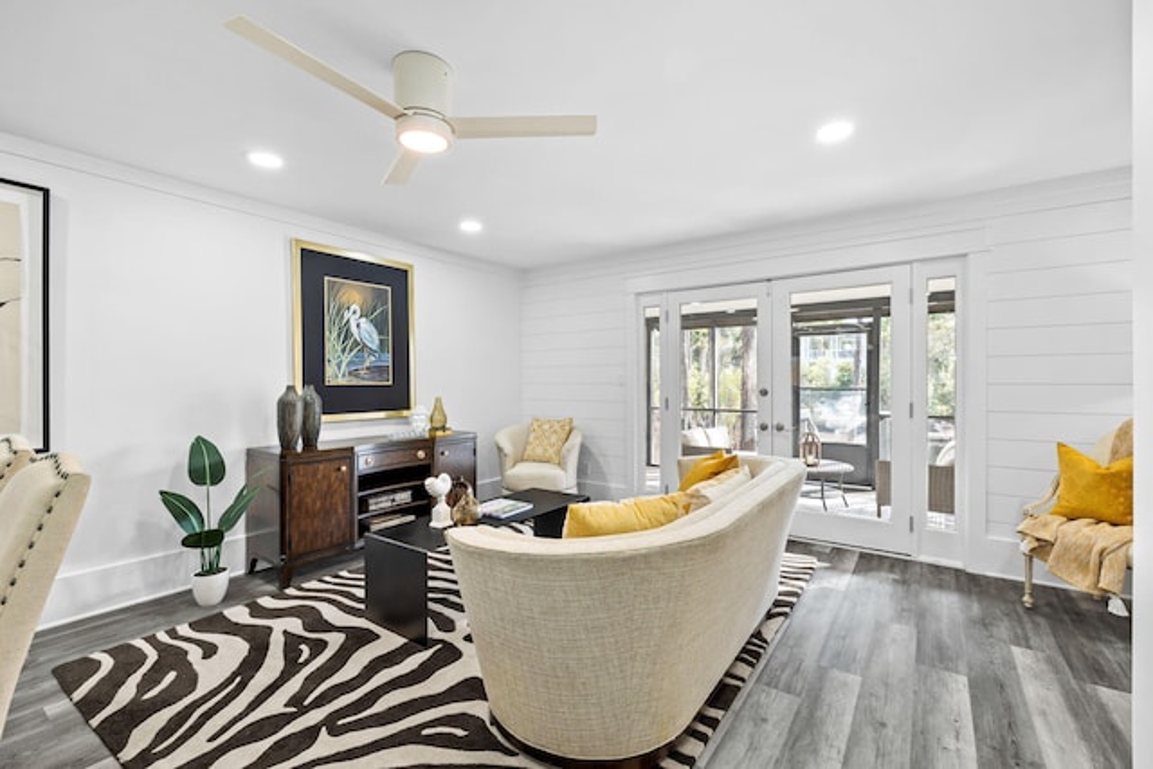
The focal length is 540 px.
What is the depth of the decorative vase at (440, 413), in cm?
440.6
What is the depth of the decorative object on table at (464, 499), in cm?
279.9
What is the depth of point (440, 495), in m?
2.896
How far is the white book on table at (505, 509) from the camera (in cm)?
319.1
